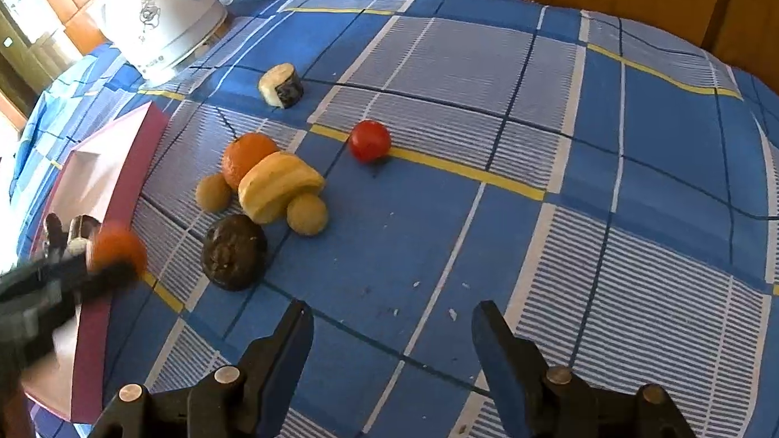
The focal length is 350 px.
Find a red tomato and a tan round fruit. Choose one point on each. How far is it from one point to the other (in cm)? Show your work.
Red tomato: at (369, 137), depth ≈ 20.0 cm
Tan round fruit: at (307, 211), depth ≈ 18.6 cm
Gap across the image ≈ 5.5 cm
Depth gap = 20.0 - 18.6 = 1.4 cm
Total distance = √(gap across the image² + depth gap²) = √(5.5² + 1.4²) = 5.7 cm
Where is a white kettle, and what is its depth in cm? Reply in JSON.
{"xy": [160, 11], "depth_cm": 27.9}
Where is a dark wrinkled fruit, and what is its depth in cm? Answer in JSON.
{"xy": [235, 247], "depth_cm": 17.8}
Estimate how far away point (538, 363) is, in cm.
7.7
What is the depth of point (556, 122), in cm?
20.0
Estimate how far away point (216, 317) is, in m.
0.182
